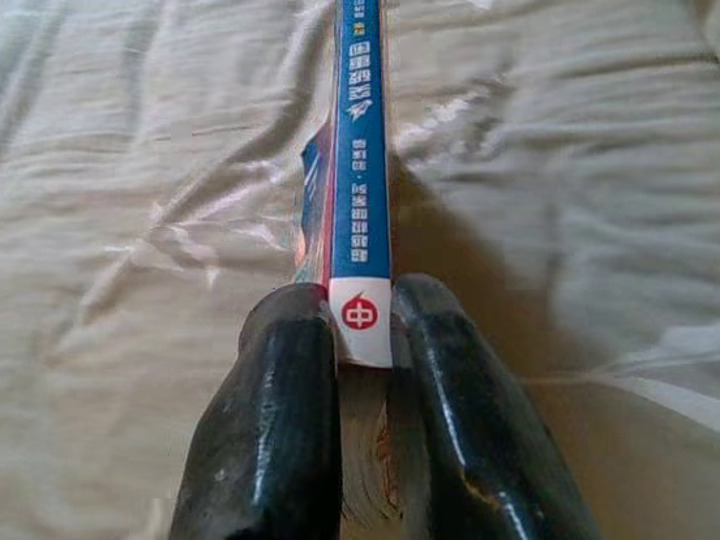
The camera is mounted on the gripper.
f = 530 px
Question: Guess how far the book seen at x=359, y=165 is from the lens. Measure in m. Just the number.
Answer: 0.114

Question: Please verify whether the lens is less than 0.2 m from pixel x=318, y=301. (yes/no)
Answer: Yes.

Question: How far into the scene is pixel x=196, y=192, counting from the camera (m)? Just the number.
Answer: 0.266

